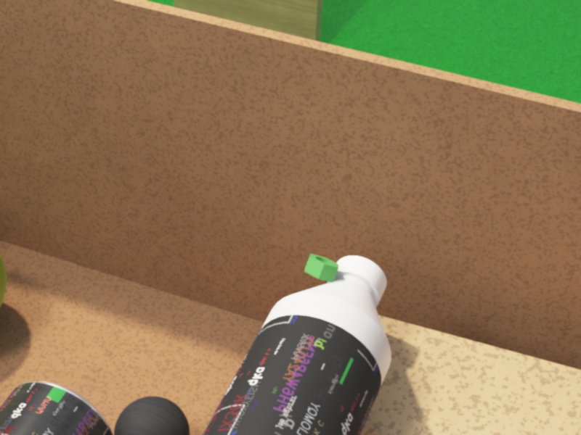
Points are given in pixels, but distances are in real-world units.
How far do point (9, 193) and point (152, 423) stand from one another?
217 millimetres

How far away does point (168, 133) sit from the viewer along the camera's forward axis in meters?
0.646

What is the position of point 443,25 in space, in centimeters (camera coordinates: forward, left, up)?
(250.3, -35.0, 44.0)

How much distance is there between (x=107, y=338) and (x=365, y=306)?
0.220 meters

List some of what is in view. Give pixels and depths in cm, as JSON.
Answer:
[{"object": "bottle", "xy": [312, 361], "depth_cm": 51.0}]

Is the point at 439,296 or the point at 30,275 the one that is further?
the point at 30,275

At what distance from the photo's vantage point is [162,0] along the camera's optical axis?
2545 mm

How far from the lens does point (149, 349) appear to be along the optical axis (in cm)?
69.7

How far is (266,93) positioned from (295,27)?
1.771 meters

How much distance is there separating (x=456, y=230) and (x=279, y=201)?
107 millimetres

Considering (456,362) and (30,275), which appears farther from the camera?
(30,275)

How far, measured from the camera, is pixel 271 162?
2.065 ft

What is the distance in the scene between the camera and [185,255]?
70.6 centimetres

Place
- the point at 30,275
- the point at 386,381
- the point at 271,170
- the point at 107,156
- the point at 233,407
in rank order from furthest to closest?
the point at 30,275 > the point at 107,156 > the point at 271,170 > the point at 386,381 > the point at 233,407

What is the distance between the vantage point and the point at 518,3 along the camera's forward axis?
2.590m

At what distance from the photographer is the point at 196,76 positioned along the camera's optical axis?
0.611 metres

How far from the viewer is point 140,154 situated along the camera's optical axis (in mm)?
665

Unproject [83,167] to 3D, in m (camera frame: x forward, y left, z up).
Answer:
(0.691, 0.130, 0.032)
